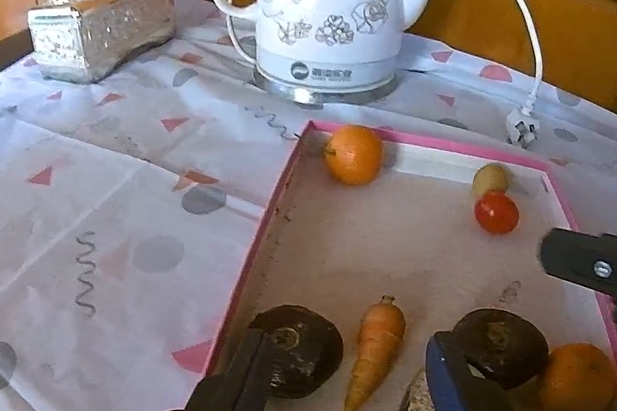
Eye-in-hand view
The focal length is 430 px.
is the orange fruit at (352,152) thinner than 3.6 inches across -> Yes
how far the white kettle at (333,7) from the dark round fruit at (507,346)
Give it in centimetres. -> Around 30 centimetres.
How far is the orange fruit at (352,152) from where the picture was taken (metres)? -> Around 0.27 metres.
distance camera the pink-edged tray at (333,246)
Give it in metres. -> Its depth is about 0.25 metres.
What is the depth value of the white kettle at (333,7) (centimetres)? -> It's about 33 centimetres away.
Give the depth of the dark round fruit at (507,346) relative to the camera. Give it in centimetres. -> Somewhere near 18 centimetres.
